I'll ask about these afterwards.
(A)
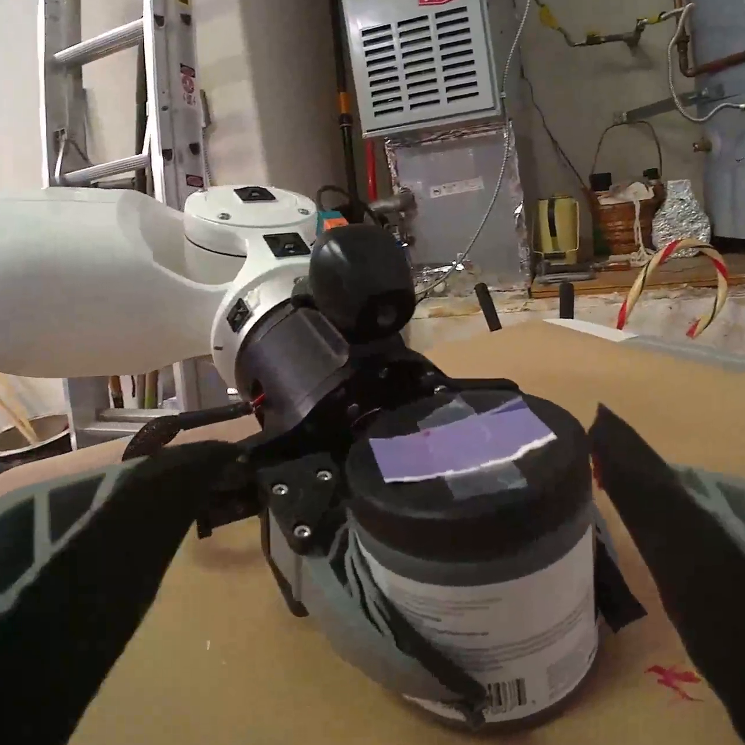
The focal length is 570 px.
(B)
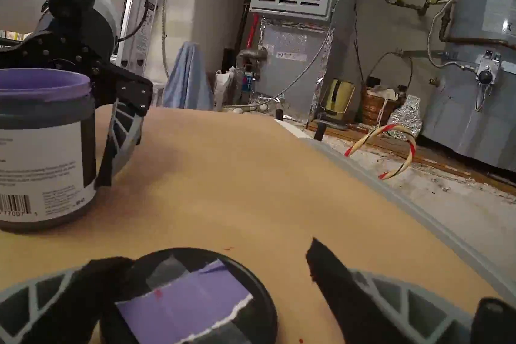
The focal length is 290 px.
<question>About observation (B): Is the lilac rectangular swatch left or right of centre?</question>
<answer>Left</answer>
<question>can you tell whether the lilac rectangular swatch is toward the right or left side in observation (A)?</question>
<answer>Right</answer>
